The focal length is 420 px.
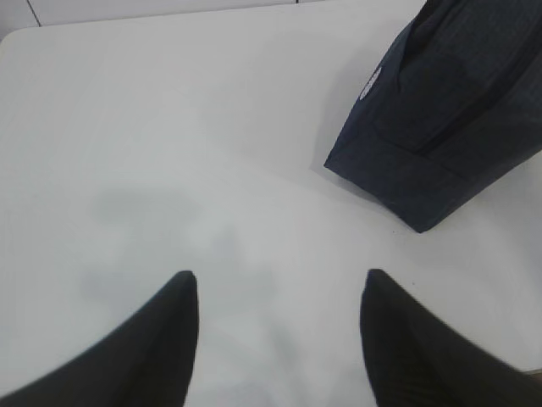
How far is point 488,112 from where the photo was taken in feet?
0.931

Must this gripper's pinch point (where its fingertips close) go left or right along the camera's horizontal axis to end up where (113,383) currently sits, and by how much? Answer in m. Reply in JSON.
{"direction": "left", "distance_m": 0.027}

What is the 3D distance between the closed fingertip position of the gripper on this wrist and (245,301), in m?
0.263

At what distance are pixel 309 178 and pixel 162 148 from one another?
0.573ft

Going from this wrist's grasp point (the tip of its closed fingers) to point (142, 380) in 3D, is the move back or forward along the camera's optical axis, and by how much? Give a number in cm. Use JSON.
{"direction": "back", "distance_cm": 4.6}

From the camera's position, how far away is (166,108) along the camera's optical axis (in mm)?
524

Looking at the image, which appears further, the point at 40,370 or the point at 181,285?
the point at 40,370

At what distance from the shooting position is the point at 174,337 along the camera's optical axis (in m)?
0.096

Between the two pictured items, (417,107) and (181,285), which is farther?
(417,107)

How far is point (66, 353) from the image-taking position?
1.141 ft

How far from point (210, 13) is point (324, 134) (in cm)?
30.4

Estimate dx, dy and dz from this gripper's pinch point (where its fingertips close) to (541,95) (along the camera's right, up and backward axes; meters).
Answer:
(0.169, 0.091, -0.146)

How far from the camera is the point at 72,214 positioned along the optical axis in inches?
16.98

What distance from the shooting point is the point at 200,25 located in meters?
0.633

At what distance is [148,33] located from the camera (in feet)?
2.045

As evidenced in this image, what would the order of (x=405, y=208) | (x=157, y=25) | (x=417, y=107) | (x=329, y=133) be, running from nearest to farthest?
(x=417, y=107)
(x=405, y=208)
(x=329, y=133)
(x=157, y=25)

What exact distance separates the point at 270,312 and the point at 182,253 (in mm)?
104

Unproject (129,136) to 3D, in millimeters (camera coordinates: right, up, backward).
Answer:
(-167, 62, -496)

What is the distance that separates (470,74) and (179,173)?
303 mm

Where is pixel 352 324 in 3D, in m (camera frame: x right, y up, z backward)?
(0.070, -0.116, -0.359)

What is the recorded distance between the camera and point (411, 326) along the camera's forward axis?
0.086 m

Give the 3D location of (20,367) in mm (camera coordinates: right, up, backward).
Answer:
(-204, -145, -341)

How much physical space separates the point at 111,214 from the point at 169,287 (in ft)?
1.161

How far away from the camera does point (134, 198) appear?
0.442 meters

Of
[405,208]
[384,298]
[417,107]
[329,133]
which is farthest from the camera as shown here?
[329,133]

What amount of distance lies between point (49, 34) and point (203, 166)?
0.365 meters

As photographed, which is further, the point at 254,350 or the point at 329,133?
the point at 329,133
